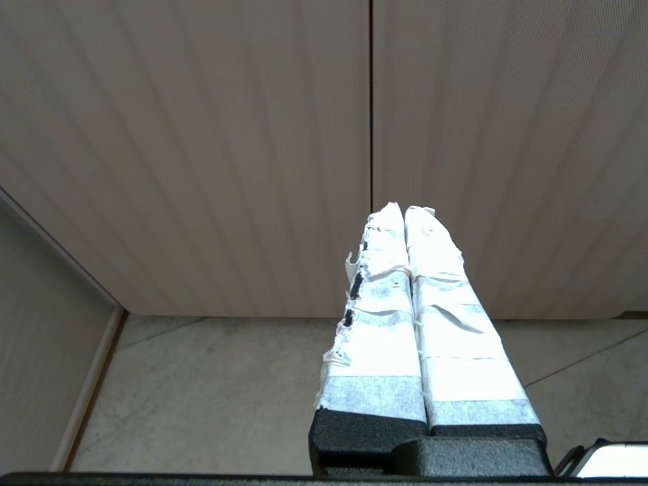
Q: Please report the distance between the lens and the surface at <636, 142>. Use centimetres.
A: It's about 40.0 cm away.
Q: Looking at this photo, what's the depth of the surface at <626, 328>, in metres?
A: 0.744 m.
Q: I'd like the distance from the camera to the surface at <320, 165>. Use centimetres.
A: About 46.3 cm.
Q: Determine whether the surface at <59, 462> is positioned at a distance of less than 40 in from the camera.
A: Yep.
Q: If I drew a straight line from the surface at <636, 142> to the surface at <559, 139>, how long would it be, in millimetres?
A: About 75 mm, straight-line.
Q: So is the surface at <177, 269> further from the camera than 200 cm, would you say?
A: Nope.
